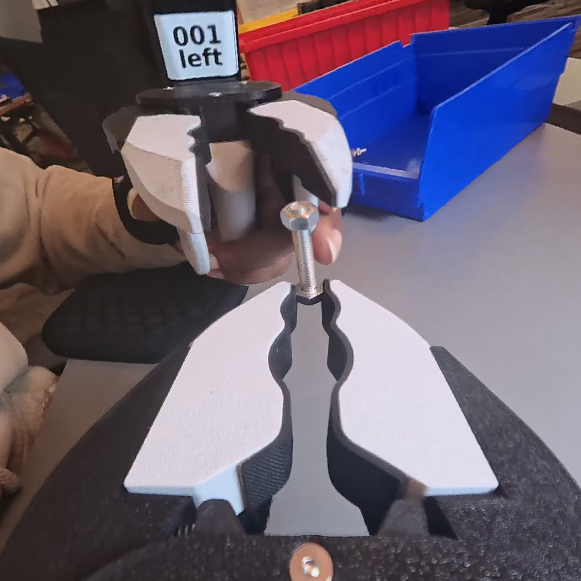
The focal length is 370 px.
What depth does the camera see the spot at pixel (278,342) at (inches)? Estimated at 3.8 in.
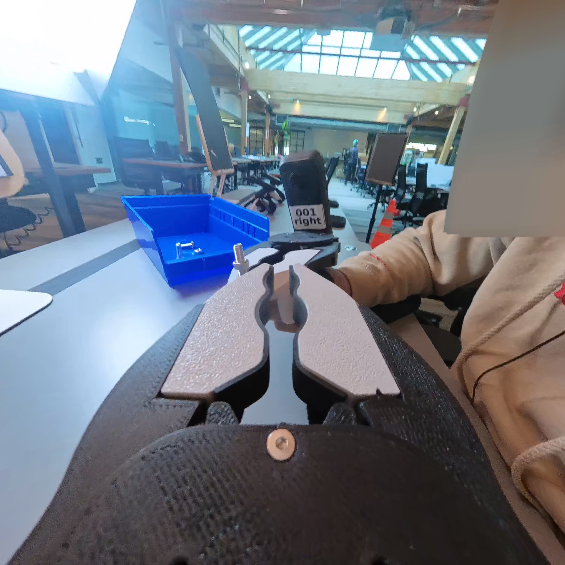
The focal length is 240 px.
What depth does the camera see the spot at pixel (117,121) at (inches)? Estimated at 188.8 in.
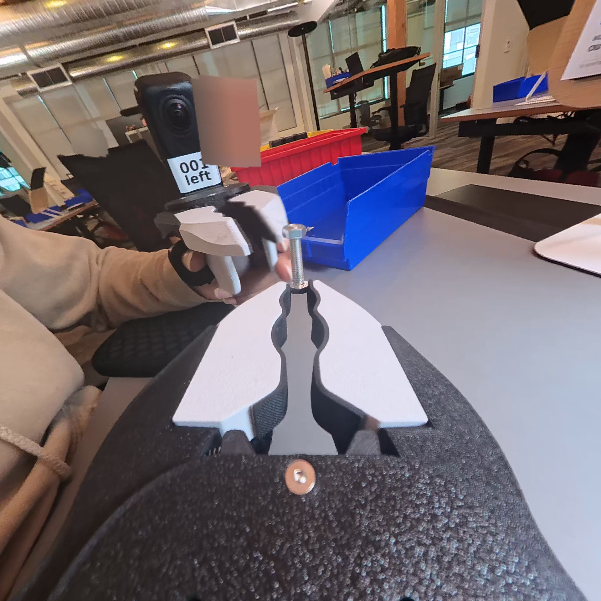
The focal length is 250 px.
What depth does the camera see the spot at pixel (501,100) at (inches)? Estimated at 71.6 in.
